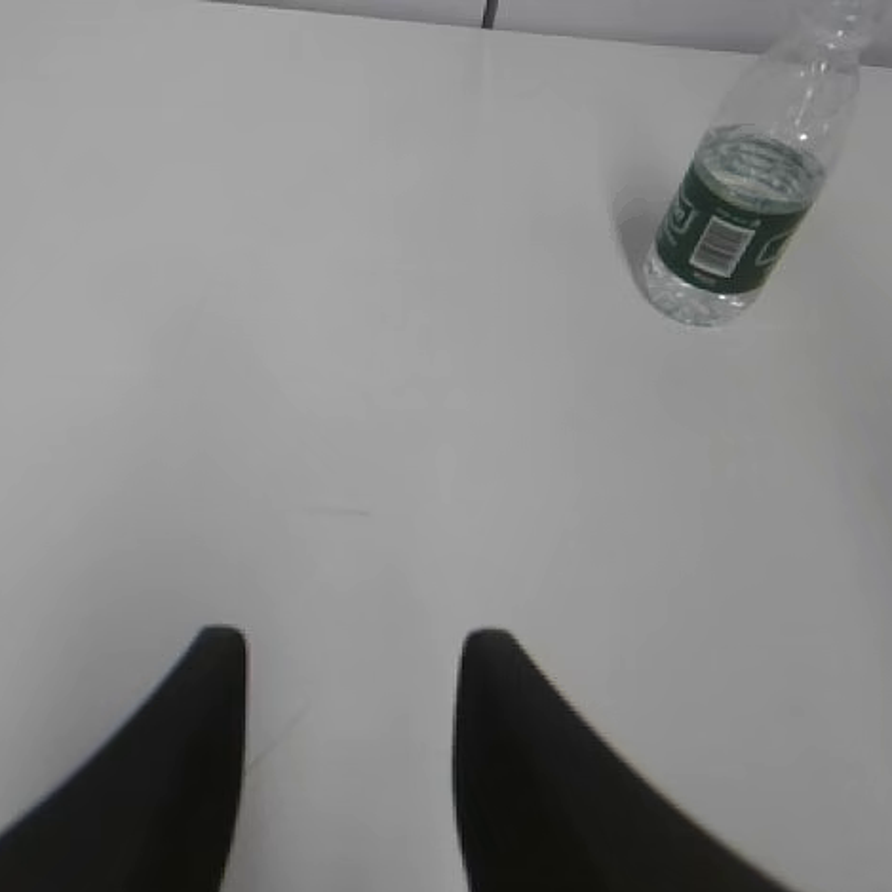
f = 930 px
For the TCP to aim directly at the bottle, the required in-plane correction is 18.7 cm right and 3.5 cm up.
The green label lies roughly 39.4 cm from the fingertips.
